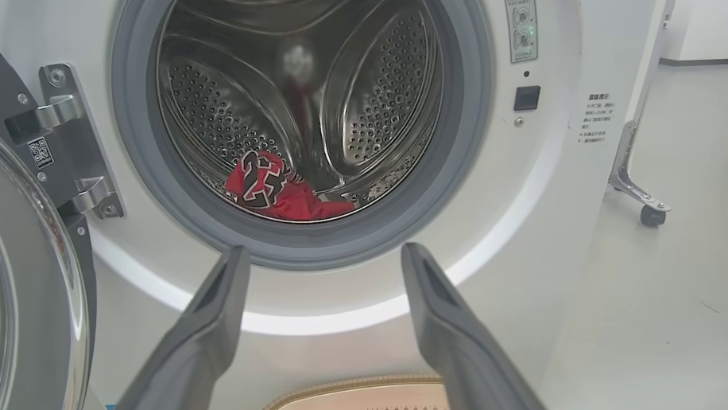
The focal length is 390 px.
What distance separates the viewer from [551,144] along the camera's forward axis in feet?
1.18

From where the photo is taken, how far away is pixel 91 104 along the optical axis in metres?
0.28

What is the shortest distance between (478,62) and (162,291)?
0.35m

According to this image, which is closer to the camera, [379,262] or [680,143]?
[379,262]

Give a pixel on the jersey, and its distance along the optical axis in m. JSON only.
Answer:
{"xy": [276, 187], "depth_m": 0.430}

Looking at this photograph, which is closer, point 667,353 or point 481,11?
point 481,11

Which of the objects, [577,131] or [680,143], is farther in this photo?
[680,143]

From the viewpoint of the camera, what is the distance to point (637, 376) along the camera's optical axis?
63.7cm

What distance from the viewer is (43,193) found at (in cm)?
16.3

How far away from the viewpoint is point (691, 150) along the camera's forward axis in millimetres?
1436

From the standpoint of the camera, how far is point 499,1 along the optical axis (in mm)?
300

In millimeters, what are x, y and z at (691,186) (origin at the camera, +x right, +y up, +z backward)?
(938, 54, -1198)

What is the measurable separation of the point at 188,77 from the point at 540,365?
62.2 centimetres

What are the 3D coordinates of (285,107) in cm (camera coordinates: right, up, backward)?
(-13.2, 16.3, -63.9)

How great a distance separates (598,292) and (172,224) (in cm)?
79.6

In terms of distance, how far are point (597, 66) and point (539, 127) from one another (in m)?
0.06

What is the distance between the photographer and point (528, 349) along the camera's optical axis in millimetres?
484

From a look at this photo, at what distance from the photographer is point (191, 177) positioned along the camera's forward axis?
0.35 metres
